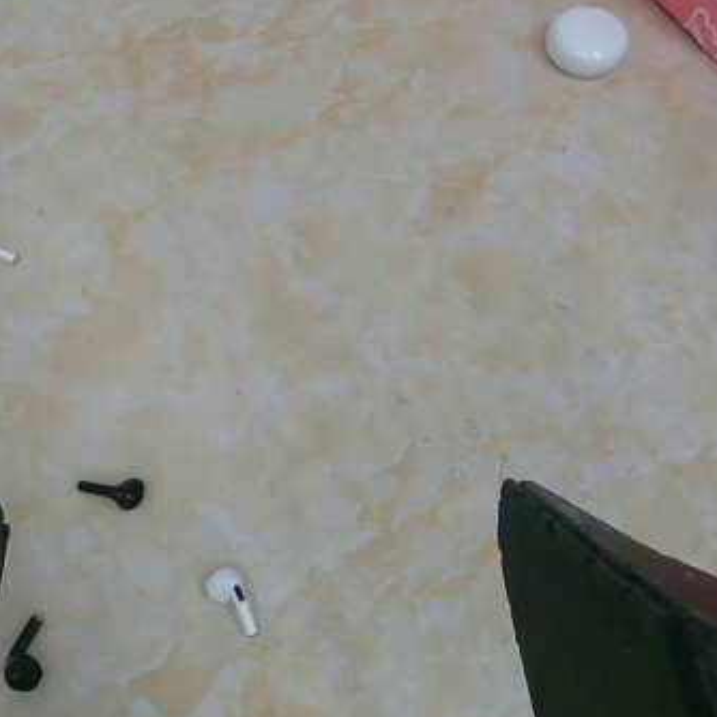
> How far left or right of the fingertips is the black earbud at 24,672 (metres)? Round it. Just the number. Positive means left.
0.10
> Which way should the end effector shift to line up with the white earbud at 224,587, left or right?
left
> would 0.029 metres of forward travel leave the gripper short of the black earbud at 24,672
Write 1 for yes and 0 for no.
1
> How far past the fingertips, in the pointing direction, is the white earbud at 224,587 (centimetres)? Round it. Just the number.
10
